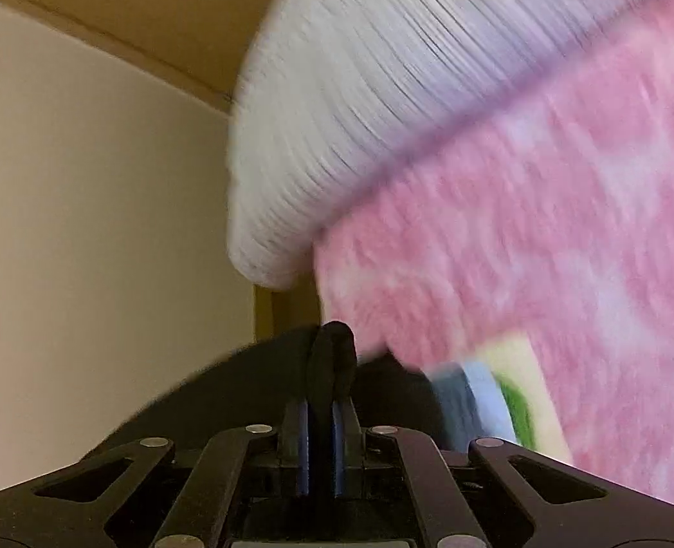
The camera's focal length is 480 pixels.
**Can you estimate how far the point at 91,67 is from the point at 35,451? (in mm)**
1169

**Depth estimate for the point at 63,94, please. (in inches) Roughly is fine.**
47

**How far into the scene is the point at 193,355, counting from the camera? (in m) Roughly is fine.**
1.15

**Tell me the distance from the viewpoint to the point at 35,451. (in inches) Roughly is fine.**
30

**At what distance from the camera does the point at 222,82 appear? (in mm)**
1692

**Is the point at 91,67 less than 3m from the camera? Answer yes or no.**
yes

